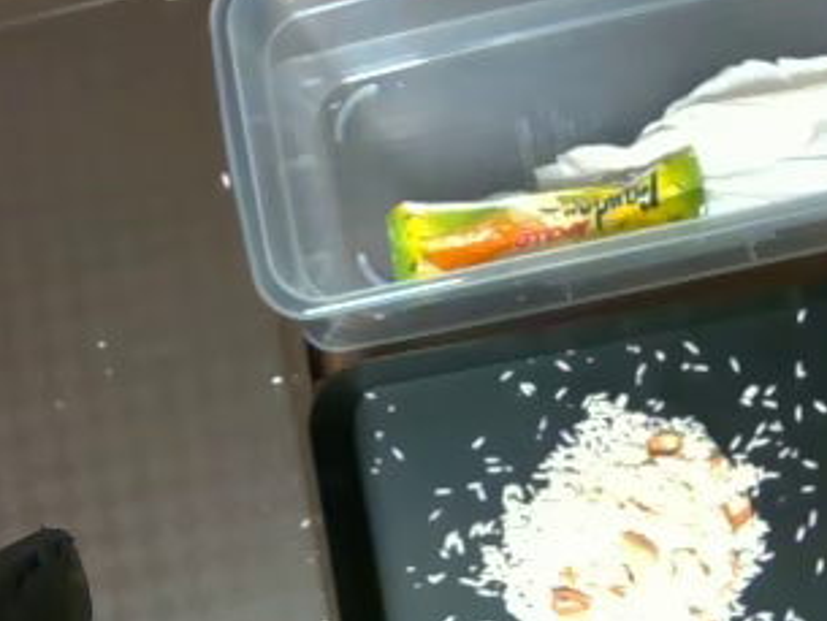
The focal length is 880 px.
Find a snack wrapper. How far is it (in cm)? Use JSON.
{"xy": [446, 237], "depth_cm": 37.1}
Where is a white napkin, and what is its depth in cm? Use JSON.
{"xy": [795, 123], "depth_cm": 37.4}
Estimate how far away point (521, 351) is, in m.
0.389
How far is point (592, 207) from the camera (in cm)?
36.7
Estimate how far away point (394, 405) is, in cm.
39.0
